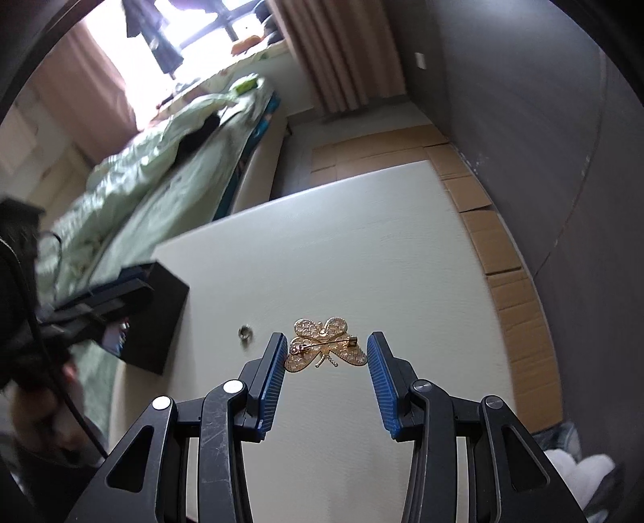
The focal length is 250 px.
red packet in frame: No
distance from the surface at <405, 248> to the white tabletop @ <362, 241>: 0.039m
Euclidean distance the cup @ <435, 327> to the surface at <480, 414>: Not in the image
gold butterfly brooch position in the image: <325, 341>
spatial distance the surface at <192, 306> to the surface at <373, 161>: 0.990m
